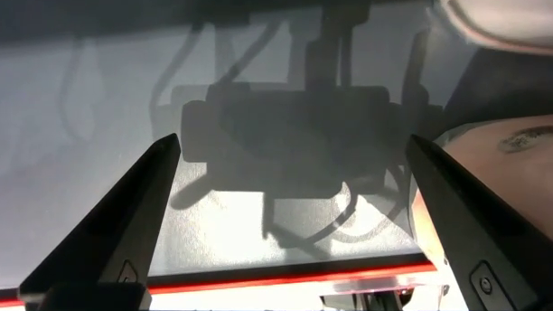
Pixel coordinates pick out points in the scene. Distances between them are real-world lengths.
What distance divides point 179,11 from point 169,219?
10.6 centimetres

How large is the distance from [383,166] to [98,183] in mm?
151

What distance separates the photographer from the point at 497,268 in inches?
2.95

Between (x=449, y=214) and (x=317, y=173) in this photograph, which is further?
(x=317, y=173)

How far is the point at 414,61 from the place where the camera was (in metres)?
0.15

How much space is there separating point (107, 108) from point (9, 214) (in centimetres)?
8.2

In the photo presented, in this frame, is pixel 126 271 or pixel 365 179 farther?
pixel 365 179

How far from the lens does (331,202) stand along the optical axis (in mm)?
159

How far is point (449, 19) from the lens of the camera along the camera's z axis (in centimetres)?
14.2

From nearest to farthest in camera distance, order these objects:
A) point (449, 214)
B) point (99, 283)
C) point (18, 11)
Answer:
point (99, 283) → point (449, 214) → point (18, 11)

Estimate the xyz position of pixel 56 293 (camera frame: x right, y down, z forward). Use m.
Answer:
(-0.046, 0.029, 0.061)

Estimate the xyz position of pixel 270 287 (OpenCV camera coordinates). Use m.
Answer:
(-0.003, 0.075, 0.167)

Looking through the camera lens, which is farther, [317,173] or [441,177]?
[317,173]

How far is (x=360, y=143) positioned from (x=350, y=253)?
6.2 centimetres

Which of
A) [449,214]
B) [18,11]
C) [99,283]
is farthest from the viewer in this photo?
[18,11]

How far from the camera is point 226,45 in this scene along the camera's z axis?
143mm

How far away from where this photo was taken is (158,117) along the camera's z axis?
0.15m

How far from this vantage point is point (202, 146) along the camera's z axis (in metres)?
0.15

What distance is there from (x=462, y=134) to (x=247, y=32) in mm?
116

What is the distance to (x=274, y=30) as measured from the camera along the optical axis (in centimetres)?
14.2

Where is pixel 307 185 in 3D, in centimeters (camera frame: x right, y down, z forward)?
(1.7, 1.6, 15.7)

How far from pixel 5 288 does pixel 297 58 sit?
0.21 meters

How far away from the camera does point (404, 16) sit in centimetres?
14.2
